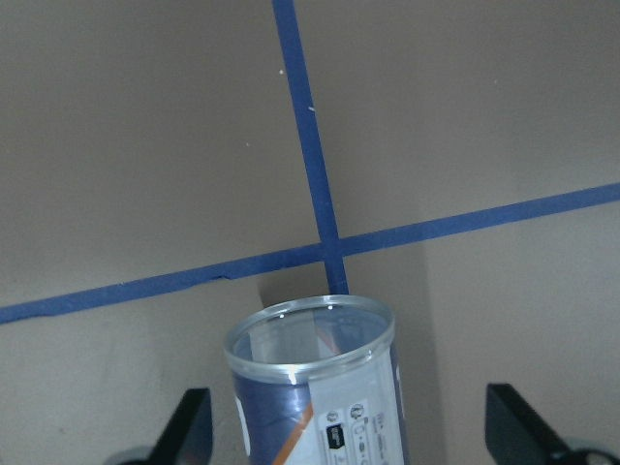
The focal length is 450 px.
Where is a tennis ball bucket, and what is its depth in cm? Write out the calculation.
Pixel: (332, 417)
Edge pixels: (235, 393), (398, 376)
Span in pixels = sqrt((398 - 235)**2 + (393 - 376)**2) = 164 px
True span ~ 6.7 cm
Depth = focal length * true span / span in pixels = 450 * 6.7 / 164 = 18.4 cm
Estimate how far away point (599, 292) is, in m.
0.251
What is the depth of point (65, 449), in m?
0.237
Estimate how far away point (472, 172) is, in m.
0.232
